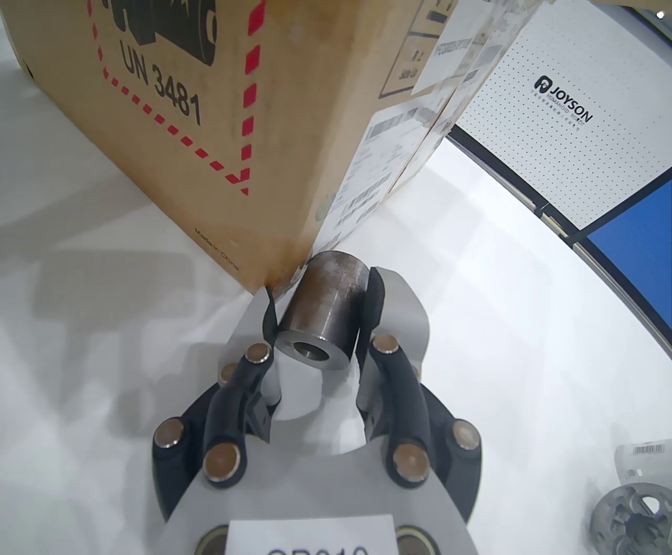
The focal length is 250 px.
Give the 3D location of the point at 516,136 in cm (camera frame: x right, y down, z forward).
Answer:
(132.9, -102.1, 176.1)

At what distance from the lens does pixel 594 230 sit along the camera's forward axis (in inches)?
67.73

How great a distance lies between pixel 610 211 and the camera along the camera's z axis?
1.61 m

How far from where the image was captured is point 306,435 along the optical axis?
4.85 inches

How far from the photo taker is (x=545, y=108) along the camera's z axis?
1572 millimetres

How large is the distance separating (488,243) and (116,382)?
29.8cm

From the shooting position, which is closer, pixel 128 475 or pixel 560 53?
pixel 128 475

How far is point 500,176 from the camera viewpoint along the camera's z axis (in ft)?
6.30

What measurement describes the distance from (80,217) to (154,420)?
4.76 inches

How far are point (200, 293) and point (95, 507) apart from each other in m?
0.10

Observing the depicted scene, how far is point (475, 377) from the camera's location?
0.555 feet

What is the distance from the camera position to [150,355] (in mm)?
119

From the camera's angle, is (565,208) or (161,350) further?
(565,208)

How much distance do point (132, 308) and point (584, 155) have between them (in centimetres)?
242.3

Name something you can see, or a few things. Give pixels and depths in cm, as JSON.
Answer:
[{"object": "white table", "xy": [499, 326], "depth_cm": 19.9}, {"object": "metal cylinder", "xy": [321, 318], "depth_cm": 10.4}]

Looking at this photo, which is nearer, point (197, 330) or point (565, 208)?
point (197, 330)

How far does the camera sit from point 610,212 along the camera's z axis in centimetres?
161.1

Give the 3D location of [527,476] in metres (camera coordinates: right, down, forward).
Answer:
(0.118, 0.120, 0.146)
